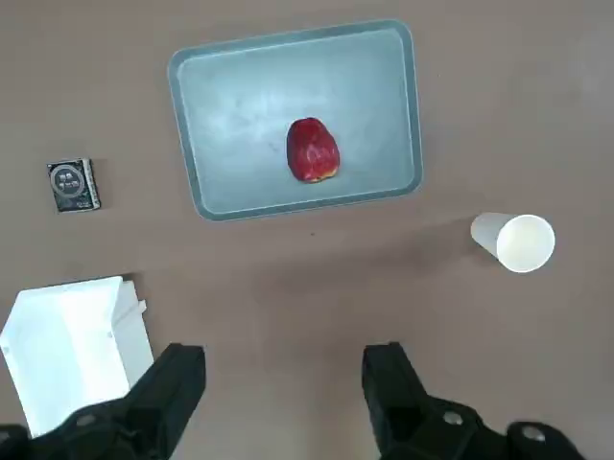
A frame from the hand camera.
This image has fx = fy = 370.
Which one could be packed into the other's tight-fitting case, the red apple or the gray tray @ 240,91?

The red apple

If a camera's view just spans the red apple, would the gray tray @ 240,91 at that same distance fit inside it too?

No

